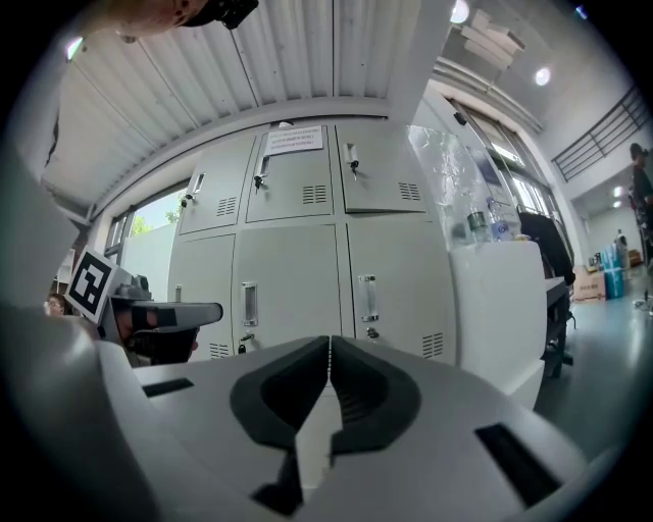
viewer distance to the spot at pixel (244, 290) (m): 0.361
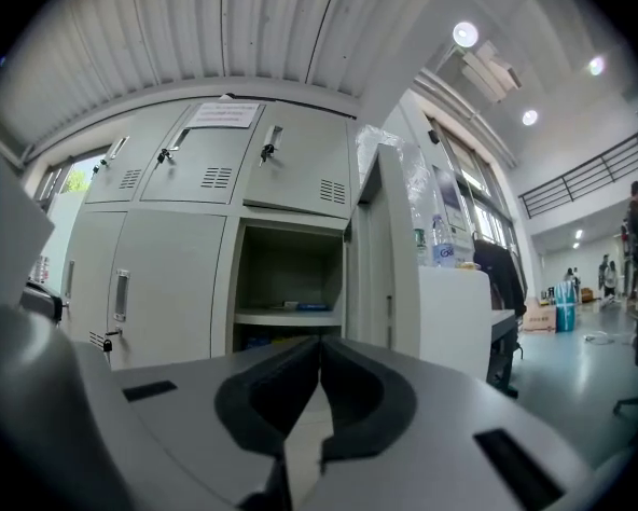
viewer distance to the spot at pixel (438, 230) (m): 0.465
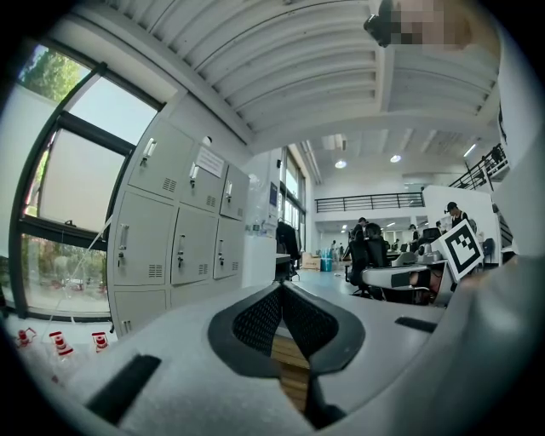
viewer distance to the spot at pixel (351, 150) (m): 4.448
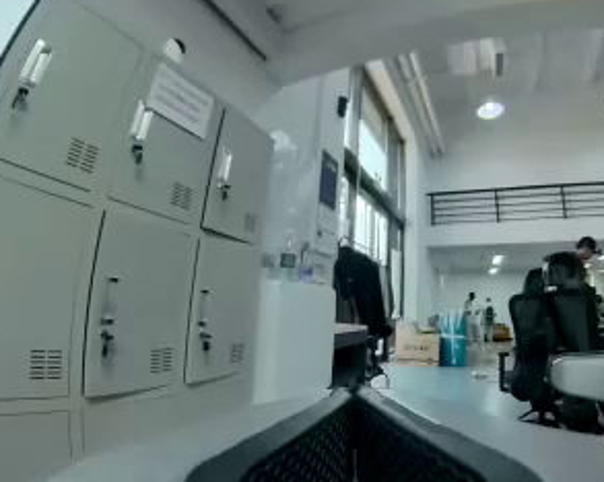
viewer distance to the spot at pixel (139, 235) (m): 0.762
